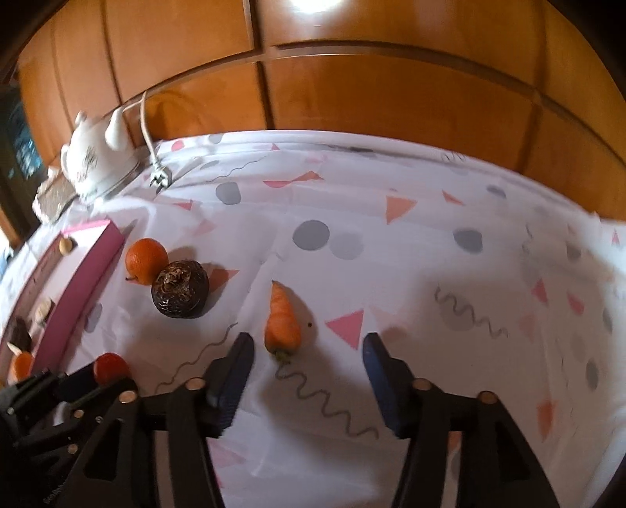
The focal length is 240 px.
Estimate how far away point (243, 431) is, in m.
0.106
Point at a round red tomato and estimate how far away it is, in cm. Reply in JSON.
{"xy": [109, 365], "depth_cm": 10.8}
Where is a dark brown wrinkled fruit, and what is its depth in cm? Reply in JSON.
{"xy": [181, 286], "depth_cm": 14.5}
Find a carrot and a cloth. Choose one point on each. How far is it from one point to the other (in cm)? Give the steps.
Carrot: at (283, 337), depth ~ 12.4 cm
Cloth: at (483, 279), depth ~ 15.3 cm
Offset in the image plane ~ 15.5 cm
Depth offset = 15.3 - 12.4 = 2.9 cm
Straight-line distance = sqrt(offset in the image plane**2 + depth offset**2) = sqrt(15.5**2 + 2.9**2) = 15.8 cm
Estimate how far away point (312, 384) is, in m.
0.123
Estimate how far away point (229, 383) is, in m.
0.079
